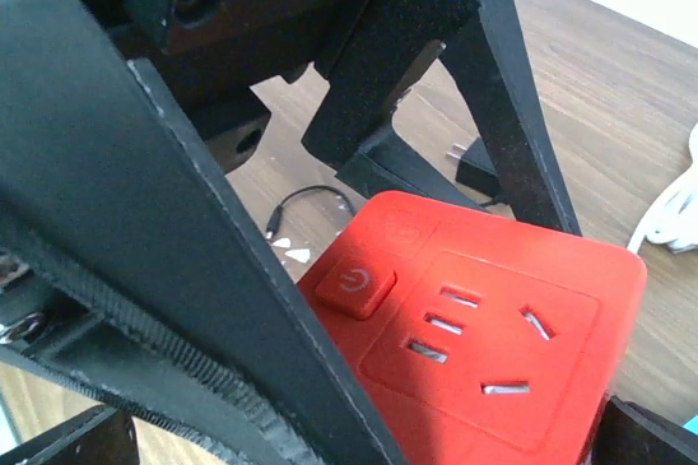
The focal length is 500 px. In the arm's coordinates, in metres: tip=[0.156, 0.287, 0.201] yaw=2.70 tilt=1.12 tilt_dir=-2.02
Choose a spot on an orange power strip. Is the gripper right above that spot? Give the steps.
Orange power strip: at (480, 325)
Where the gripper would land: (364, 431)
Gap right in the image ≈ 0.019 m
Gap up in the image ≈ 0.010 m
Image right, in the arm's axes = (cos(yaw), sin(yaw)) = (cos(2.70), sin(2.70)) = (-0.904, 0.427)
Image up, in the arm's axes = (-sin(yaw), cos(yaw)) = (-0.427, -0.904)
Move = gap right × image right + gap up × image up = 0.019 × (-0.904, 0.427) + 0.010 × (-0.427, -0.904) = (-0.021, -0.001) m
New position = tip + move = (0.156, 0.287) + (-0.021, -0.001) = (0.135, 0.286) m
Length of the move = √((-0.021)² + (-0.001)²) = 0.021 m
Lined up (within 0.02 m)? 0.021 ≥ 0.02, so no
